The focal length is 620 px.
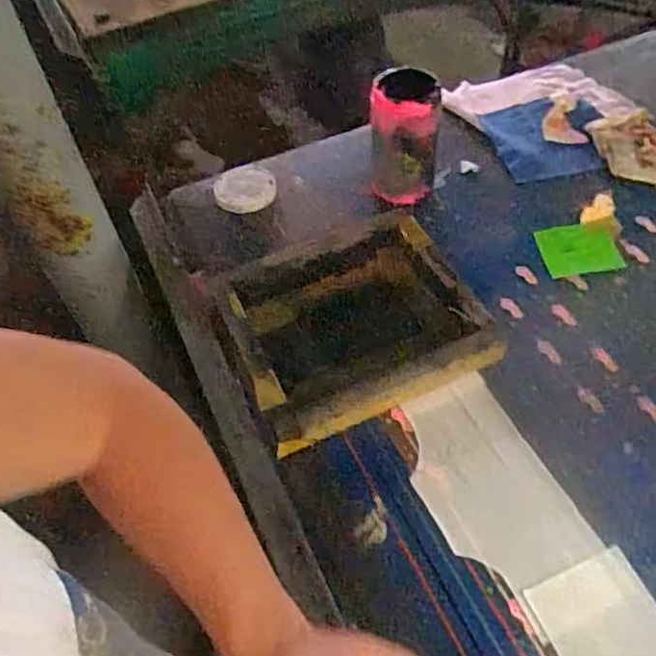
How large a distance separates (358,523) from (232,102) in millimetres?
1320

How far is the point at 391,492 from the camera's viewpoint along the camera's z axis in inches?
25.91

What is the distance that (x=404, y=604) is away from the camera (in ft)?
1.947

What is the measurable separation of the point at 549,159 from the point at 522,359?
15.81 inches

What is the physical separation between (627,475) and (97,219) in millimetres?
733

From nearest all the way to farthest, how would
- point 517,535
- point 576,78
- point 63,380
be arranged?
point 63,380, point 517,535, point 576,78

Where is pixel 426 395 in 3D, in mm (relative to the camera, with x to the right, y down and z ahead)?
(114, 78, 712)

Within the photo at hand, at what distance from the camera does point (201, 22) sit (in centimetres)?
151.8

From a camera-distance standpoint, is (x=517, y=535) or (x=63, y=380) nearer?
(x=63, y=380)

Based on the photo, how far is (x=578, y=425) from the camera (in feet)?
2.256

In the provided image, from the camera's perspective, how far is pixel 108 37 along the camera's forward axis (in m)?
1.471

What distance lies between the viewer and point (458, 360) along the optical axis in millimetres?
712

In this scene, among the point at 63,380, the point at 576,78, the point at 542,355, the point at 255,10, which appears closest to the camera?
the point at 63,380

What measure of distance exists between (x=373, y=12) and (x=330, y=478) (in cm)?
140.9

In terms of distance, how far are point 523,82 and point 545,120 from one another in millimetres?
134

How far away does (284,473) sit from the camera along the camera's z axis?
66.9cm

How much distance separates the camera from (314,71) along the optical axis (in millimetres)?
1609

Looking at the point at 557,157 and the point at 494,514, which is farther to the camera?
the point at 557,157

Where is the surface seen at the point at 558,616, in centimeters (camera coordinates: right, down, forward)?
(21.2, 26.6, 56.8)

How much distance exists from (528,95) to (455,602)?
86.7 cm

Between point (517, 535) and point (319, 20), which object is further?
point (319, 20)

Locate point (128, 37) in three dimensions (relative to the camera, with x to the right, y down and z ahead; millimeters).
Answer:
(-484, -705, 1491)

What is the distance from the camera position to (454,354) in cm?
71.3
